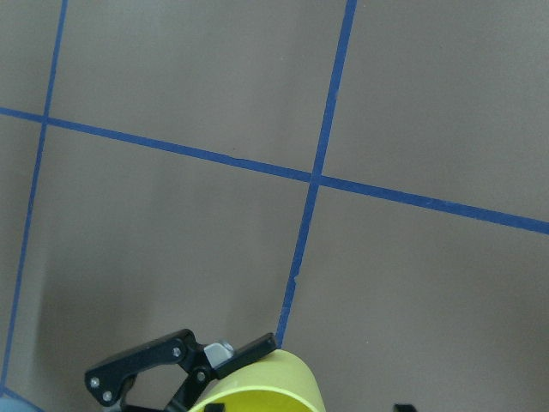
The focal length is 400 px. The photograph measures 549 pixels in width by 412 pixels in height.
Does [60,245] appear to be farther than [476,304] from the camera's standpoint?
Yes

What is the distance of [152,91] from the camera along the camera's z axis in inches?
18.82

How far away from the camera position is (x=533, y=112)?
12.94 inches

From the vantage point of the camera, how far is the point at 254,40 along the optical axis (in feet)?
1.397

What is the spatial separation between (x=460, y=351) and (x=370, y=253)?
114 mm

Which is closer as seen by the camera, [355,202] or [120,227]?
[355,202]

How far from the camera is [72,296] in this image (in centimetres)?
52.9

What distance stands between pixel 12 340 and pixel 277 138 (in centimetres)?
49.8

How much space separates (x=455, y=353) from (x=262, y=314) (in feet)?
0.615

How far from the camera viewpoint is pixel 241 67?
432mm

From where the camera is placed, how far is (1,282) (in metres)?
0.586

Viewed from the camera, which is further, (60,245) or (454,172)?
(60,245)

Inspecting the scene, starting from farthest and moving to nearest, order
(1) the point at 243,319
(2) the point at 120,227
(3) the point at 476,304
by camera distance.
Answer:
(2) the point at 120,227, (1) the point at 243,319, (3) the point at 476,304

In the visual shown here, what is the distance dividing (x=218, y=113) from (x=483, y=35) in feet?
0.879

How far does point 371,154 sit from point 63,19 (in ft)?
1.502

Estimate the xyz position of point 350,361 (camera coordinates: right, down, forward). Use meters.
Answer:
(0.074, 0.153, 0.386)

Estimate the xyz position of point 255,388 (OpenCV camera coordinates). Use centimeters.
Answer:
(-1.0, 9.6, 20.6)

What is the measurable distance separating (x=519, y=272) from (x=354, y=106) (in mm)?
206

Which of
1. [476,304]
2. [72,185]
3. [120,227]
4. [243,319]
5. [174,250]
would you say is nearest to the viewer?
[476,304]

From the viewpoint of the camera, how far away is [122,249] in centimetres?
49.6

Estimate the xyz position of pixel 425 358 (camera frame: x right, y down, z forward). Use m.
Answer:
(0.138, 0.140, 0.360)

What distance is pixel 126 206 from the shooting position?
49.3cm

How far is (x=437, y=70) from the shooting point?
356 mm
